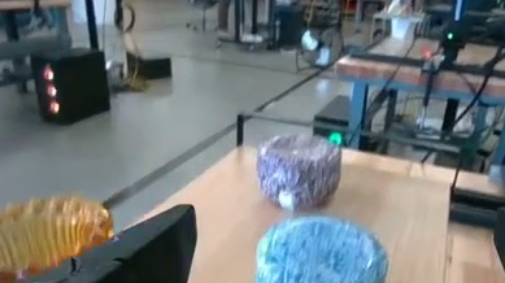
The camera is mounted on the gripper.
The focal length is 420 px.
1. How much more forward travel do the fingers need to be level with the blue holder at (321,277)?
Approximately 5.9 cm
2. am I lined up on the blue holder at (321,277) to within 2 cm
No
